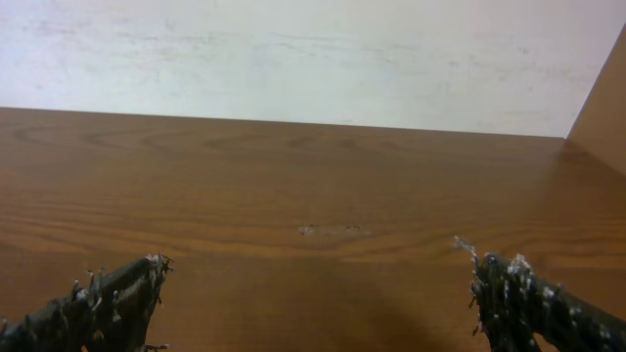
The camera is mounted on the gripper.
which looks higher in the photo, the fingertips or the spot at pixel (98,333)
the fingertips

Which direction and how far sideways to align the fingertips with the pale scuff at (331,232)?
2.2 centimeters to the right

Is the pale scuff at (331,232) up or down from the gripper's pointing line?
down

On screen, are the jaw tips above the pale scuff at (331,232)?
no

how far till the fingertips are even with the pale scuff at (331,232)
~22.7 centimeters

